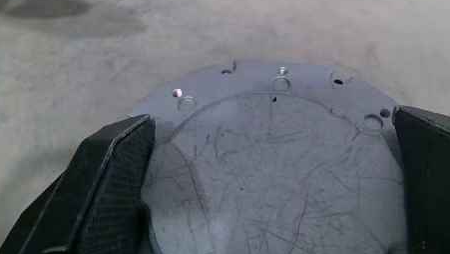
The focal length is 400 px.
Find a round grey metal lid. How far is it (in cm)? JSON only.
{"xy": [274, 191], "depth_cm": 9.1}
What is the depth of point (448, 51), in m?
0.176
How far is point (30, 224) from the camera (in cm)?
6.2
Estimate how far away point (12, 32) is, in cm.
17.9
